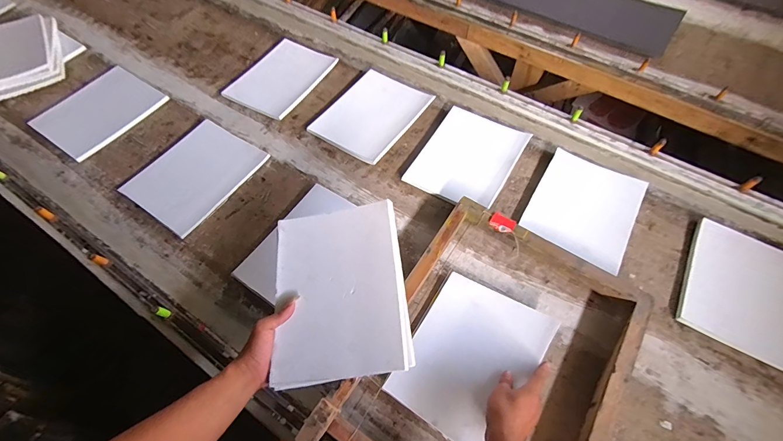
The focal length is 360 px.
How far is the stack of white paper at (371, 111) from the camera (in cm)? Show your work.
Edges: (307, 130), (435, 97)
Real span ≈ 35.3 cm
Span in pixels = √((435 − 307)² + (130 − 97)²) = 132 px
Distance from the camera = focal length × real span / span in pixels = 360 × 35.3 / 132 = 96.3 cm
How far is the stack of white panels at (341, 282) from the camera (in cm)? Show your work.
Edges: (342, 209), (341, 379)
Real span ≈ 27.5 cm
Span in pixels = √((342 − 341)² + (379 − 209)²) = 170 px
Distance from the camera = focal length × real span / span in pixels = 360 × 27.5 / 170 = 58.2 cm
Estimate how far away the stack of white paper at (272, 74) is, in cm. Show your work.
Edges: (221, 94), (337, 59)
Real span ≈ 35.0 cm
Span in pixels = √((337 − 221)² + (94 − 59)²) = 121 px
Distance from the camera = focal length × real span / span in pixels = 360 × 35.0 / 121 = 104.1 cm
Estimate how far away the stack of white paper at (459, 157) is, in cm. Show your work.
Edges: (488, 119), (443, 198)
Real span ≈ 22.6 cm
Span in pixels = √((488 − 443)² + (198 − 119)²) = 91 px
Distance from the camera = focal length × real span / span in pixels = 360 × 22.6 / 91 = 89.4 cm
